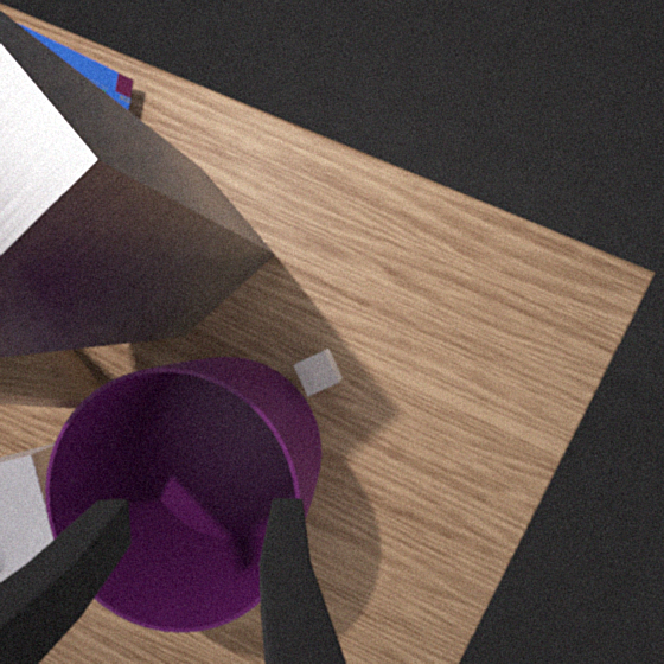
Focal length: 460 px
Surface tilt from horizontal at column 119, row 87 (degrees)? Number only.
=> 52
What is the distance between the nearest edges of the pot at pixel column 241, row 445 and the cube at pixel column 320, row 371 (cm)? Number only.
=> 0.7
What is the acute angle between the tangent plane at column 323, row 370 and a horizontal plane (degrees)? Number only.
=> 0
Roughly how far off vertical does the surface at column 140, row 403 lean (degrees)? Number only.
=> 3
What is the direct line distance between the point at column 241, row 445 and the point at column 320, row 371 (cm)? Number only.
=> 8.8
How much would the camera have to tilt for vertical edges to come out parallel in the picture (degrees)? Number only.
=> 83
